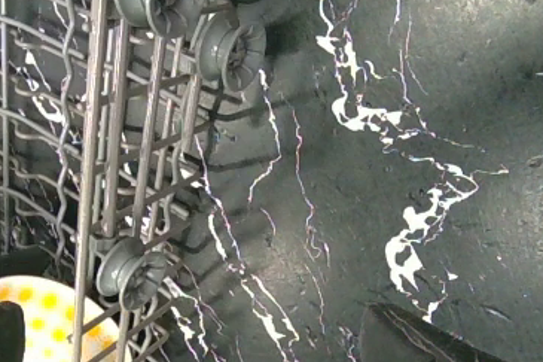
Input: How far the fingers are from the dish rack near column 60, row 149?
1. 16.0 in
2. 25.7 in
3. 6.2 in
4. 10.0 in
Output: 4
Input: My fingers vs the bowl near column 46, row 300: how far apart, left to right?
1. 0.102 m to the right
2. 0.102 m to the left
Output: 2
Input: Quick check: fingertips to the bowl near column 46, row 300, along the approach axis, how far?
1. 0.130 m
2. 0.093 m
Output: 1
